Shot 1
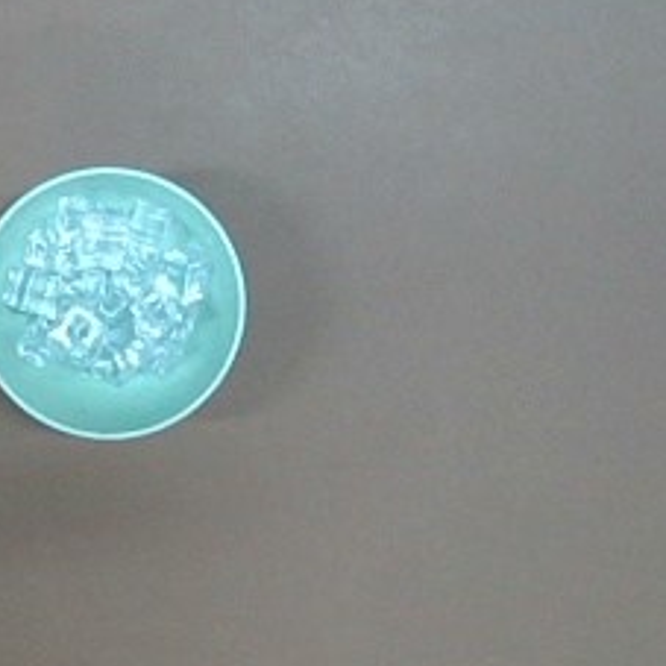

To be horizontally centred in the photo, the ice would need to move right.
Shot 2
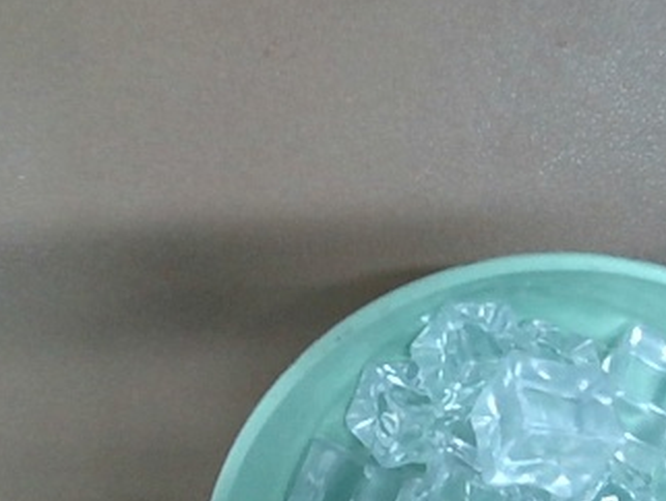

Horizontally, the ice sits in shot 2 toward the right.
